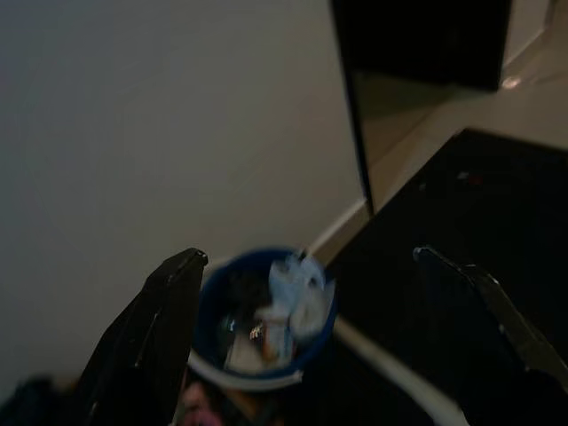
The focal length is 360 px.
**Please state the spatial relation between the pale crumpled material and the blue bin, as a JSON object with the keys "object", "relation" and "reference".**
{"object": "pale crumpled material", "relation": "in", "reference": "blue bin"}

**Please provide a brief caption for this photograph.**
A blue bin in a dim room

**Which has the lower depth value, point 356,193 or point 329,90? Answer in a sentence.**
The closer one is point 329,90.

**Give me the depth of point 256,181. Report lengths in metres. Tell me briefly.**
0.807 m.

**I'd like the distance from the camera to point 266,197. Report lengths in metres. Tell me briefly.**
0.841 m.

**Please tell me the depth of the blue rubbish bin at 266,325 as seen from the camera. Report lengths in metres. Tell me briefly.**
0.736 m.

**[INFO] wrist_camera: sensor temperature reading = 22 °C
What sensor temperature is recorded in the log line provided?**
The recorded sensor temperature is 22 °C.

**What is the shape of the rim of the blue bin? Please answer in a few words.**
Round

